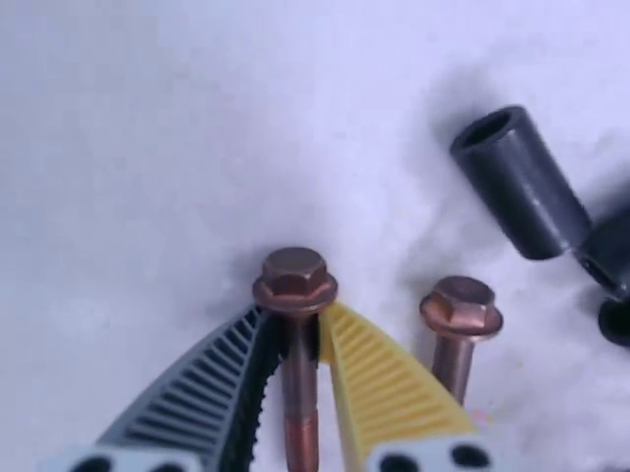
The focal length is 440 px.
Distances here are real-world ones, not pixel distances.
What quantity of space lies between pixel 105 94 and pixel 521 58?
9.9 cm

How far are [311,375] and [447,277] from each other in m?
0.04

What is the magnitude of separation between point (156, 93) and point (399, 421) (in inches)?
3.45

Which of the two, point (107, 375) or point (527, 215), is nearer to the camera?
point (527, 215)

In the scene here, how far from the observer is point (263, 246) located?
0.12m

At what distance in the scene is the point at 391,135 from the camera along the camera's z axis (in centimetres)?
11.0

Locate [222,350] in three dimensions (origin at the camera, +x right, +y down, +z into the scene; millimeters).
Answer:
(-21, 25, 99)

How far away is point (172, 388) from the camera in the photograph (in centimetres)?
8.9

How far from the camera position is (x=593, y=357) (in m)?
0.14

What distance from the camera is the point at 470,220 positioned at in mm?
118

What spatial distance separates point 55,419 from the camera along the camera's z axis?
128 millimetres

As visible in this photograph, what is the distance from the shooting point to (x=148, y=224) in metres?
0.11

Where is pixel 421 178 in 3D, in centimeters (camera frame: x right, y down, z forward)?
(2.7, -1.5, 11.4)

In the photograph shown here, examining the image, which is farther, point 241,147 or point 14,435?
point 14,435

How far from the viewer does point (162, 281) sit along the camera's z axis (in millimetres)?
117

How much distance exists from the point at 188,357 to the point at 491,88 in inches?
3.76

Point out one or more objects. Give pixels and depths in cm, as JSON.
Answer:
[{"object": "sleeve", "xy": [518, 181], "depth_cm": 9.9}, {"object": "bolts", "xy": [462, 324], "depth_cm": 10.8}]
